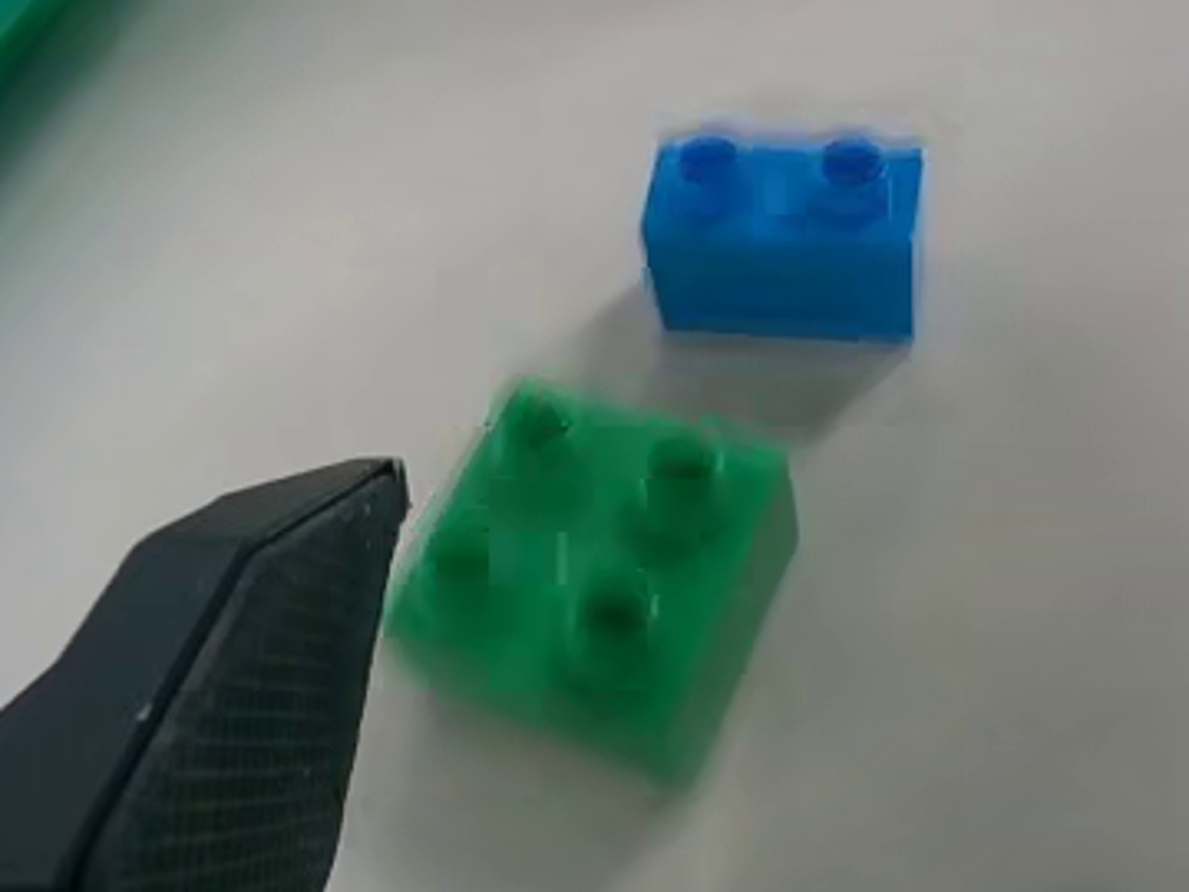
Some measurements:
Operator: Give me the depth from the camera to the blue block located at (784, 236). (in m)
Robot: 0.150 m.
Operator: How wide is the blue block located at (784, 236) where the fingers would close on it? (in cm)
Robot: 3.2 cm.
